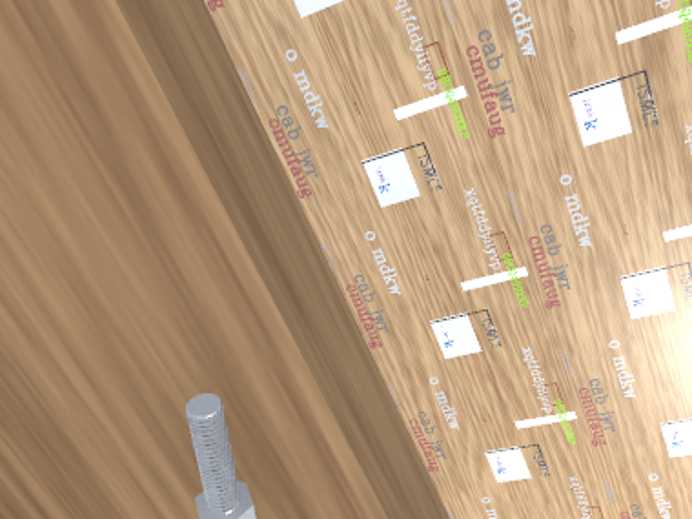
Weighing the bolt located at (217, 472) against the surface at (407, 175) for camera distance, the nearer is the bolt located at (217, 472).
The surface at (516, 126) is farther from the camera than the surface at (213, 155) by 61 cm.
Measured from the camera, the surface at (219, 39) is 12 cm away.
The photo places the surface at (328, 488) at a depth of 13 cm.
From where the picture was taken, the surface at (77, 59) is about 9 cm away.
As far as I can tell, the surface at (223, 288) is 11 cm from the camera.
